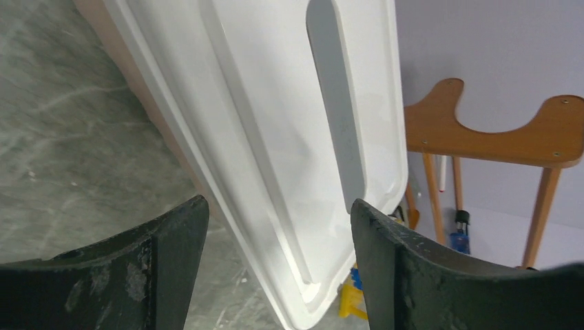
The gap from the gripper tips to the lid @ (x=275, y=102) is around 5.4 centimeters.
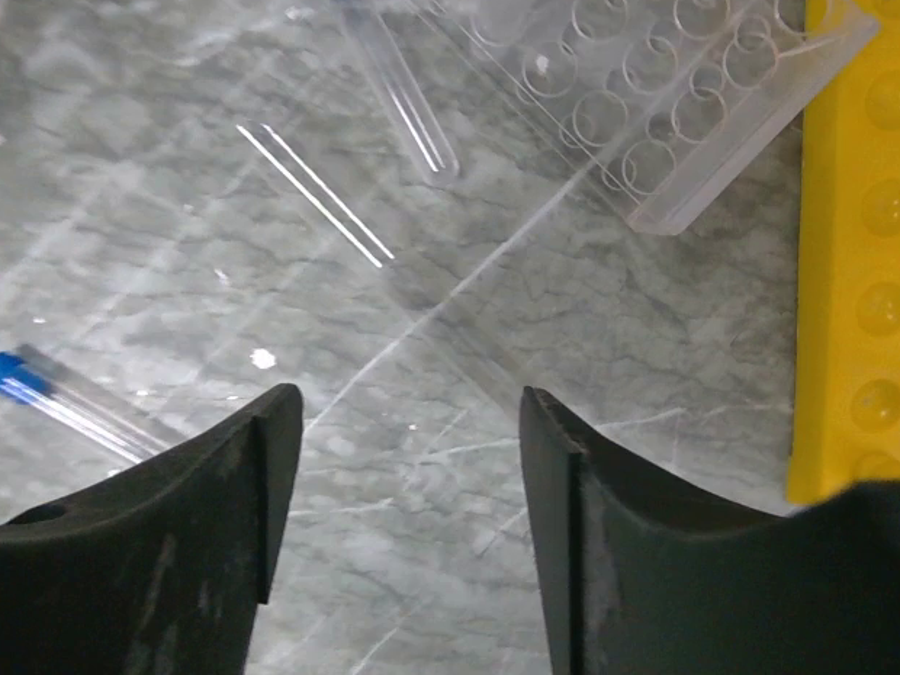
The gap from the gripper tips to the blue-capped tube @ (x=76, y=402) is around 13.3 centimeters.
